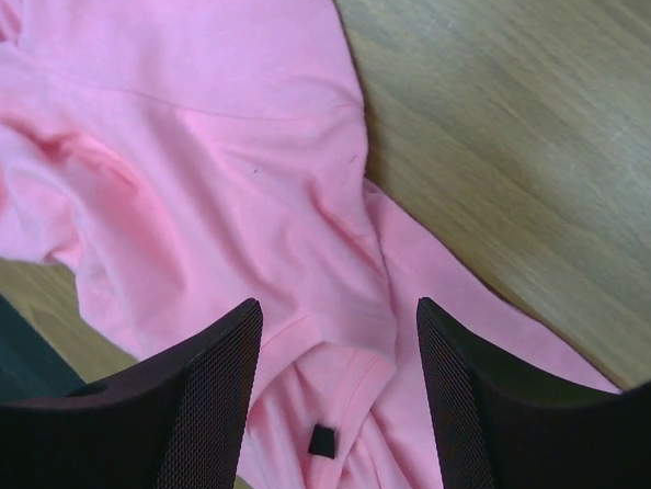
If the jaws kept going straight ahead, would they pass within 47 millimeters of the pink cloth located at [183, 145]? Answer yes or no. No.
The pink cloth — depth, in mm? The camera is separated from the pink cloth by 228 millimeters.
